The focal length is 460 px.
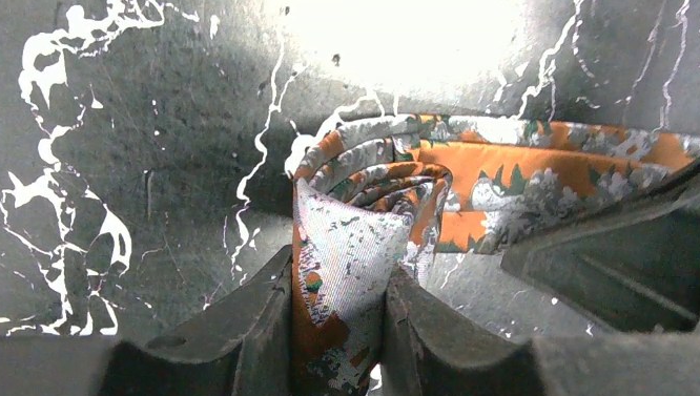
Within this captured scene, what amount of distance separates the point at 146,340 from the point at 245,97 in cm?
12.5

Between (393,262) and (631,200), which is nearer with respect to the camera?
(393,262)

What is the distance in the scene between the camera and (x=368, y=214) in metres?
0.10

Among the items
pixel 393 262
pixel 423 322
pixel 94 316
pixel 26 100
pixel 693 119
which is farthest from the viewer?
pixel 693 119

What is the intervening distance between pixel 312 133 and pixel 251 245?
0.06 meters

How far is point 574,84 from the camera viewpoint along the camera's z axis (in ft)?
0.71

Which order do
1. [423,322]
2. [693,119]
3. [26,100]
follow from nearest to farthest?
[423,322]
[26,100]
[693,119]

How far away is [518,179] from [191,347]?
0.583 feet

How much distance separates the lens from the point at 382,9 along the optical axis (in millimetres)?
190

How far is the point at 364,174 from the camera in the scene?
151 mm

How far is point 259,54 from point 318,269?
11.5cm

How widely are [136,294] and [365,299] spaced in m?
0.14

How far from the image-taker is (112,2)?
17.1 cm

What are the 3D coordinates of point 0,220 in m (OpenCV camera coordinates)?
(-0.147, 0.009, 0.186)

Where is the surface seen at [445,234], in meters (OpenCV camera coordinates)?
(0.046, 0.018, 0.220)

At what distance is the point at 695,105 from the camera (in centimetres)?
23.3

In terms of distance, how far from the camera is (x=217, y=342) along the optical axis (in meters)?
0.07

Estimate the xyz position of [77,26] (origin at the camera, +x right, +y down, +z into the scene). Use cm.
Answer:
(-10.4, -6.5, 17.1)

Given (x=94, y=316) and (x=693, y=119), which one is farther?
(x=693, y=119)

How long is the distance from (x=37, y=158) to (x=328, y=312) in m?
0.15

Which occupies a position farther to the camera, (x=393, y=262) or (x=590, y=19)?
(x=590, y=19)

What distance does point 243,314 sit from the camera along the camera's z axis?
0.09 meters

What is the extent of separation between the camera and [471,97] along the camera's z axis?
0.21 metres
